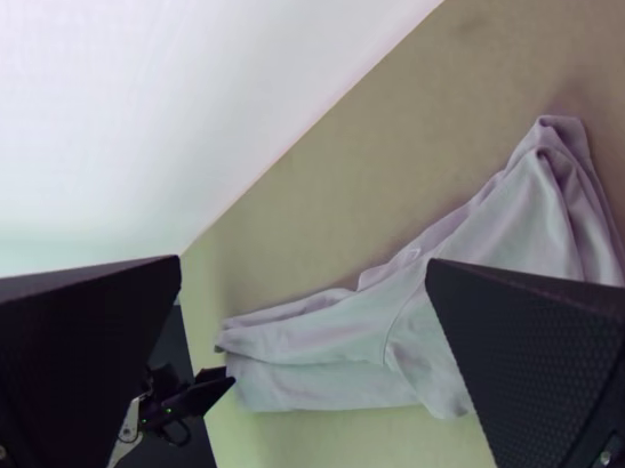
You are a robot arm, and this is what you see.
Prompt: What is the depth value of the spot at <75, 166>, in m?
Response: Seen from the camera, the spot at <75, 166> lies at a depth of 0.475 m.

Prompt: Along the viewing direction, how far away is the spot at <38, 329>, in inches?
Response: The camera is separated from the spot at <38, 329> by 2.1 in.

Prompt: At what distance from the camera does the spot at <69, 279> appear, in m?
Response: From the viewpoint of this photo, the spot at <69, 279> is 0.064 m away.

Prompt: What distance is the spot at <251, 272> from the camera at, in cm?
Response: The distance between the lens and the spot at <251, 272> is 61.5 cm.

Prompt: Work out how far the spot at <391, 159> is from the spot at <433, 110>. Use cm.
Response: From the spot at <391, 159> to the spot at <433, 110> it is 6.6 cm.

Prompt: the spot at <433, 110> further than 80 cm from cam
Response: No

